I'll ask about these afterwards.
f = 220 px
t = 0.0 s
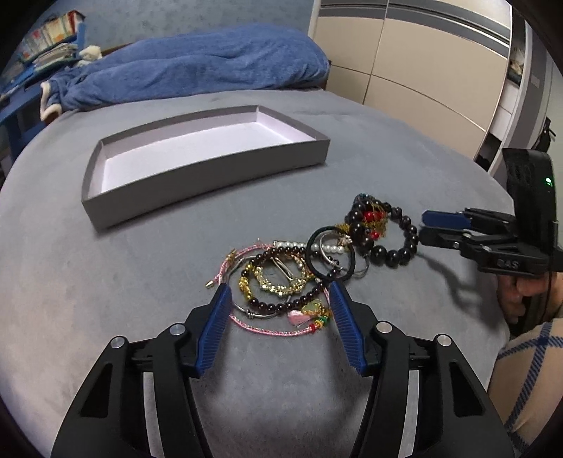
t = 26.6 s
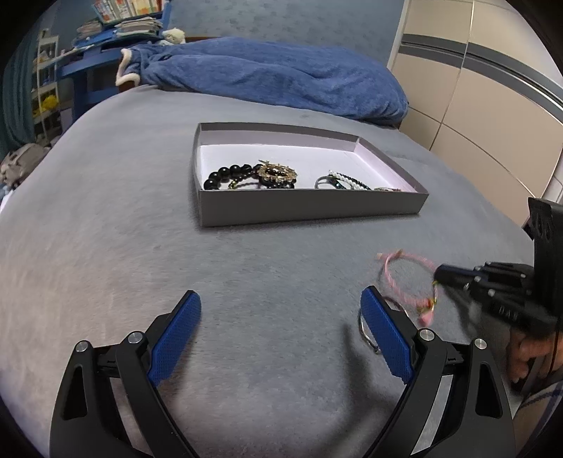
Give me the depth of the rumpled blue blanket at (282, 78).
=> 755 mm.
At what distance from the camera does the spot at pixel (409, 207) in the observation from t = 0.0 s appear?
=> 245 mm.
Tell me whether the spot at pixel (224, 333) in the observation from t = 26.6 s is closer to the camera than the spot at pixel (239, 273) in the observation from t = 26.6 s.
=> Yes.
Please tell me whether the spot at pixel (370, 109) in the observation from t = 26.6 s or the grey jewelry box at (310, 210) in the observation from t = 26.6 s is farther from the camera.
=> The spot at pixel (370, 109) in the observation from t = 26.6 s.
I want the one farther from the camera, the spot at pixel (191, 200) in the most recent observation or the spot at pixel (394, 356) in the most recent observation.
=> The spot at pixel (191, 200) in the most recent observation.
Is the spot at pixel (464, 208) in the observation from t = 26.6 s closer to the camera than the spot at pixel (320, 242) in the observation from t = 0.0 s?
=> No.
